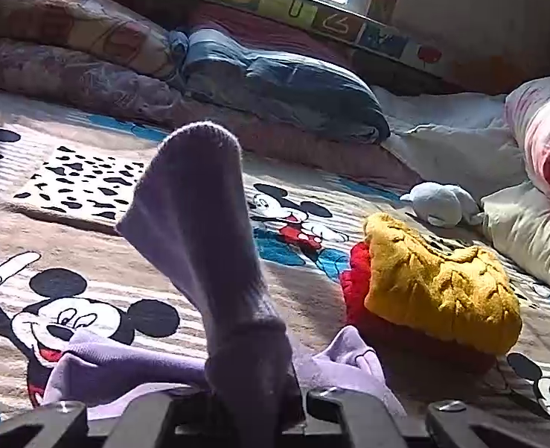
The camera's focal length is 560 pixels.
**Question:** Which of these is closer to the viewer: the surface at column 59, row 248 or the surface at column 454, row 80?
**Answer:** The surface at column 59, row 248.

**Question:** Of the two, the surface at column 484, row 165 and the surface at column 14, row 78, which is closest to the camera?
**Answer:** The surface at column 14, row 78.

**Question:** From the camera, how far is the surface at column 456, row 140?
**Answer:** 1.42 metres.

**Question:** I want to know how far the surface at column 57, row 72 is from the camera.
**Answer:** 1.23 metres.

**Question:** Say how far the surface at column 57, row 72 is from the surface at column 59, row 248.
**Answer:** 0.77 metres.

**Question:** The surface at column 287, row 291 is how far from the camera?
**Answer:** 0.70 metres.

